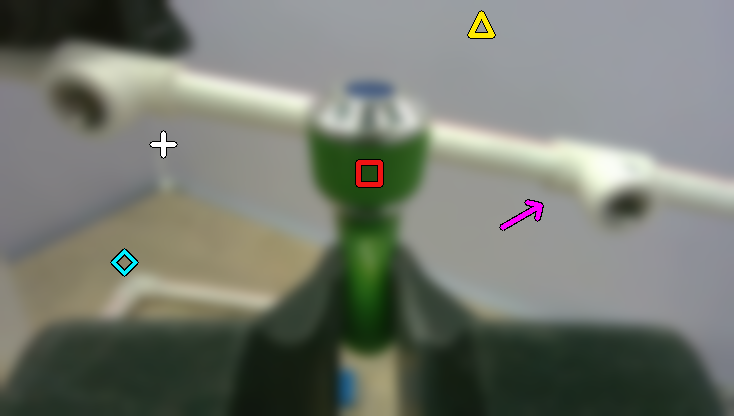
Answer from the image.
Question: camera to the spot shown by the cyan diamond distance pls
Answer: 60.5 cm.

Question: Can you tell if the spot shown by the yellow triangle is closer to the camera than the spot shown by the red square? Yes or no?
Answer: No.

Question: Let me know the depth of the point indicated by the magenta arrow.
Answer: 59.1 cm.

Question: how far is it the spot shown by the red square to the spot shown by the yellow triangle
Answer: 48.4 cm.

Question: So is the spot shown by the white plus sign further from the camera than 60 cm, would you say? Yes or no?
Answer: Yes.

